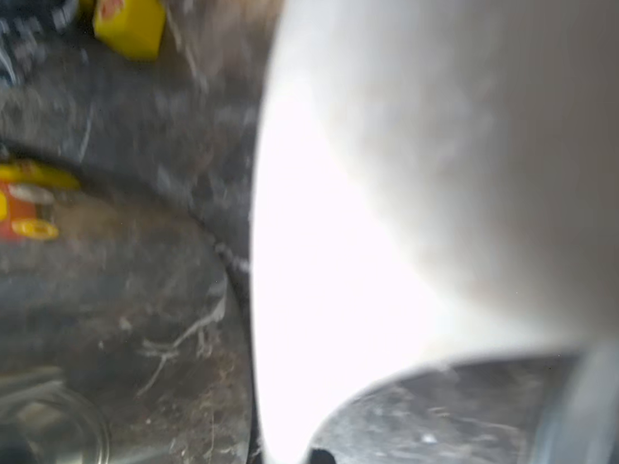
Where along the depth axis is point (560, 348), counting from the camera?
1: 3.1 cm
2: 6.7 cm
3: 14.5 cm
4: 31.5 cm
3
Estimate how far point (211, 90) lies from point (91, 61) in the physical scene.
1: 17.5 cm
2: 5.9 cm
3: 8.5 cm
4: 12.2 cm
4
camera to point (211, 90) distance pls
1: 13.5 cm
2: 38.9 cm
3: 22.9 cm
3
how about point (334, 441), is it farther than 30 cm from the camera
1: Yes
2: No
2
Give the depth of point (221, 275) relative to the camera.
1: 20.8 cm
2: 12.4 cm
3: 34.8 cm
1
